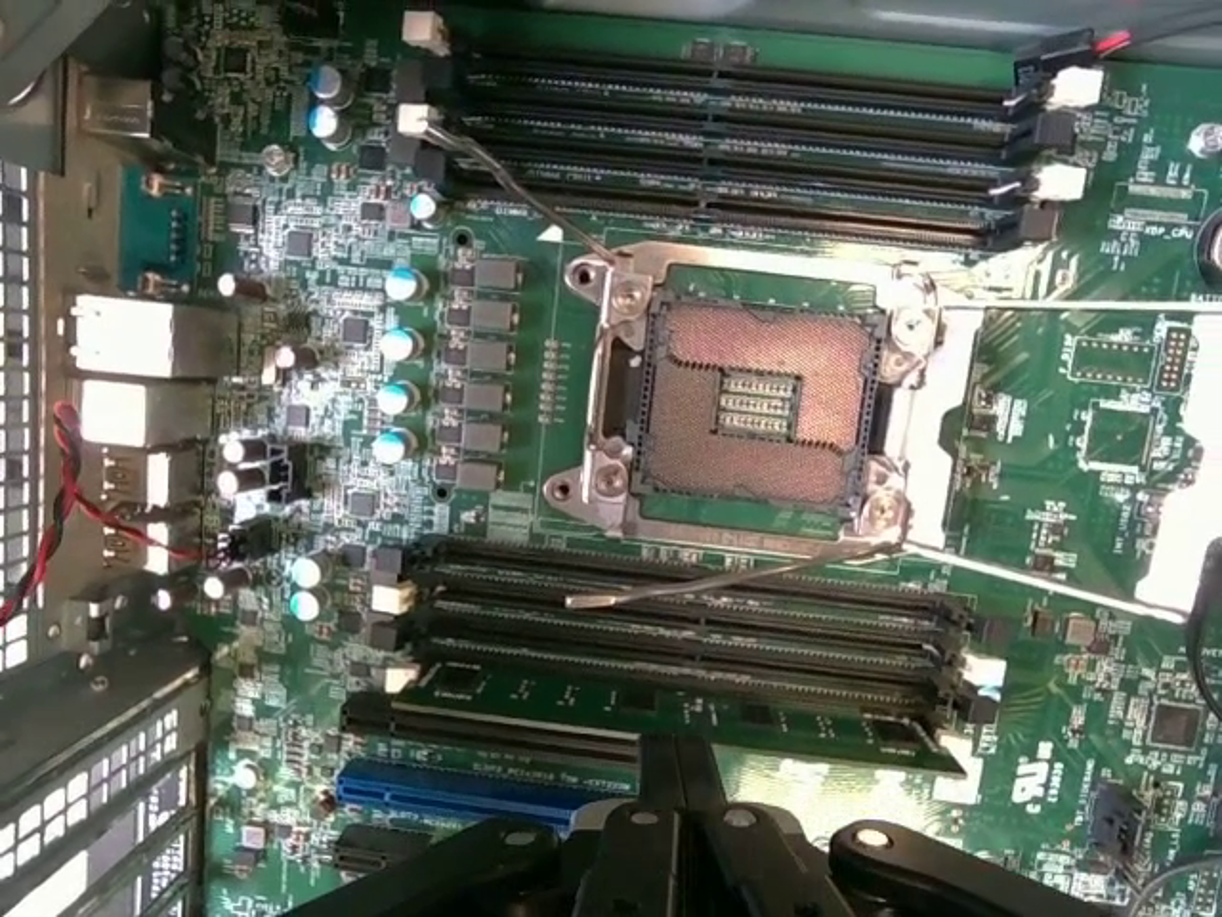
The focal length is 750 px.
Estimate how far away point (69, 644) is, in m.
0.184
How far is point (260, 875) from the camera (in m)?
0.221
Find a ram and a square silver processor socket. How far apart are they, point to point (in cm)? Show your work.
Ram: at (650, 694), depth ≈ 19.7 cm
Square silver processor socket: at (749, 402), depth ≈ 19.4 cm
Offset across the image ≈ 8.1 cm
Depth offset = 19.7 − 19.4 = 0.3 cm
Total distance = √(offset across the image² + depth offset²) = √(8.1² + 0.3²) = 8.1 cm
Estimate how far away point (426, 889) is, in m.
0.086
